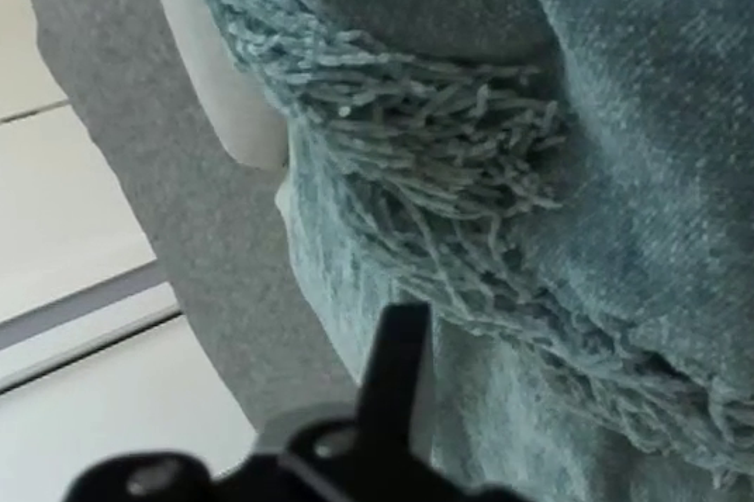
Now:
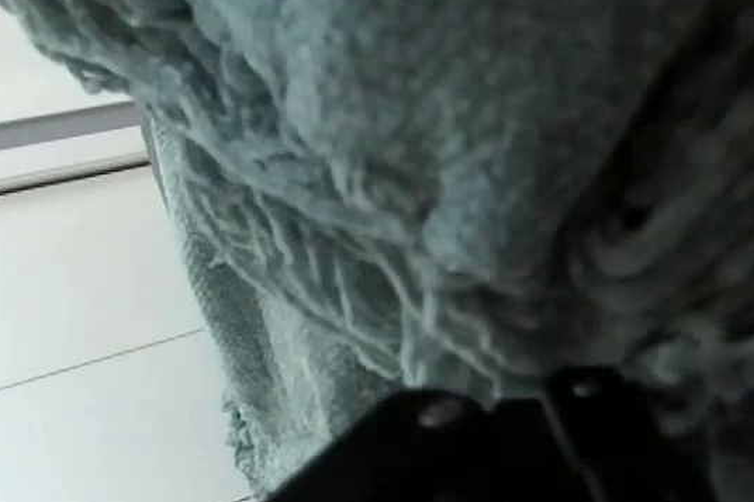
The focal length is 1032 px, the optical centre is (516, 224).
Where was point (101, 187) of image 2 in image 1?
[103, 364]
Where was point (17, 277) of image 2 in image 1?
[41, 466]
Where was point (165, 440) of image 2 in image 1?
out of view
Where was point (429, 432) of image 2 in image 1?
on the gripper
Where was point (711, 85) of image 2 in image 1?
out of view
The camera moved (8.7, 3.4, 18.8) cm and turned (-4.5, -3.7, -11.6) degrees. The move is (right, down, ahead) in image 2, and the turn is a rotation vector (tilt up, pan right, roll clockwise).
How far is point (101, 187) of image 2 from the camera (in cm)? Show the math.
Match in image 1: (103, 364)
Lens distortion: small
Corrected for the turn = (103, 364) rotated by (4.5, 3.7, 11.6) degrees = (169, 204)
Parallax in x = 169 − 101 = 68 px
Pixels from centre = 169 − 516 = -347 px
Depth = (focal length × move right − pixels from centre × move ahead) ÷ parallax = (1032 × 8.7 − (-347) × 18.8) ÷ 68 = (8978.4 − (-6523.6)) ÷ 68 = 15502 ÷ 68 = 228.0 cm
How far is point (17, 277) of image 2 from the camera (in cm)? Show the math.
Match in image 1: (41, 466)
Lens distortion: small
Corrected for the turn = (41, 466) rotated by (4.5, 3.7, 11.6) degrees = (95, 288)
Parallax in x = 95 − 17 = 78 px
Pixels from centre = 95 − 516 = -421 px
Depth = (focal length × move right − pixels from centre × move ahead) ÷ parallax = (1032 × 8.7 − (-421) × 18.8) ÷ 78 = (8978.4 − (-7914.8)) ÷ 78 = 16893.2 ÷ 78 = 216.6 cm
